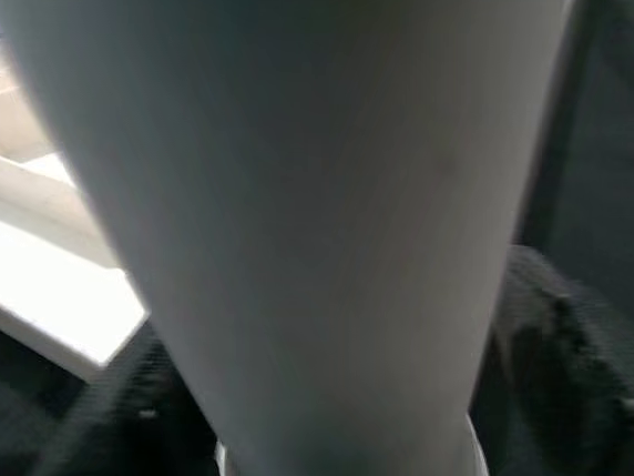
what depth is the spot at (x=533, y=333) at 71 mm
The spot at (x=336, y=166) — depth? 43 mm
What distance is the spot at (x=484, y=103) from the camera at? 43 mm
